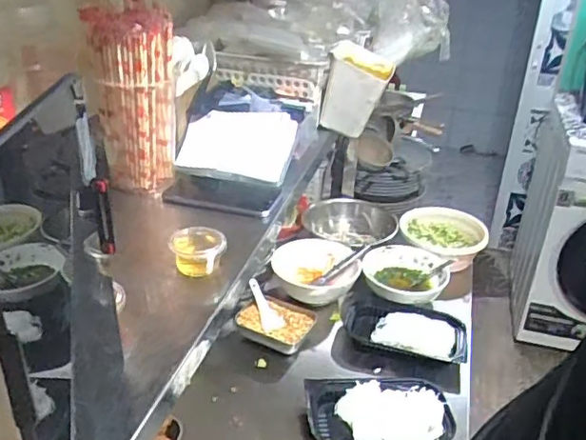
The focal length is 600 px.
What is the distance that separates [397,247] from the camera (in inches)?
52.50

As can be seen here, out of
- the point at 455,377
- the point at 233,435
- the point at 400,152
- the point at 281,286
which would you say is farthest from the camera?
the point at 400,152

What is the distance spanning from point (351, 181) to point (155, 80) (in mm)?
992

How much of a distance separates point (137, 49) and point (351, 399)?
632mm

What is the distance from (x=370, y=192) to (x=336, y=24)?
1.777 ft

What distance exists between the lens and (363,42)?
1.170m

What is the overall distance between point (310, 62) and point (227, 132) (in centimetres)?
17.5

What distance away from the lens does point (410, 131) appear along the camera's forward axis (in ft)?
7.441

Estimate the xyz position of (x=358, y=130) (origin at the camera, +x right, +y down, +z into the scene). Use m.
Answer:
(0.118, -0.161, 1.080)

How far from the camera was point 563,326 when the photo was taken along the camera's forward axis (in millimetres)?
2486

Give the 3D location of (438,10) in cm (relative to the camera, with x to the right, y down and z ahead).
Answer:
(33.6, -48.4, 138.4)

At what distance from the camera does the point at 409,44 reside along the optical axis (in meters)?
1.289

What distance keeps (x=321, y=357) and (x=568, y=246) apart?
61.62 inches

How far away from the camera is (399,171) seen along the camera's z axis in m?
1.544

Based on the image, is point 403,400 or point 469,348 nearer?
point 403,400

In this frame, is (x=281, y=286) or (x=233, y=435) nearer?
(x=233, y=435)

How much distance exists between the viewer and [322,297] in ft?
3.905

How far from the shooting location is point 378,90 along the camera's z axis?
1012mm

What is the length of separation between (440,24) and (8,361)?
1291mm

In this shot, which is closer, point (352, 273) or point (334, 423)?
point (334, 423)

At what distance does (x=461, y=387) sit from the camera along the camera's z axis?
1014 millimetres

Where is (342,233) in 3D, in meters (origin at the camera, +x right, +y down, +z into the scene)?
(0.125, 0.034, 1.493)

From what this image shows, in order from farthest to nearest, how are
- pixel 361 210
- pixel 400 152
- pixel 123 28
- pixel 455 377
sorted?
pixel 400 152
pixel 361 210
pixel 455 377
pixel 123 28
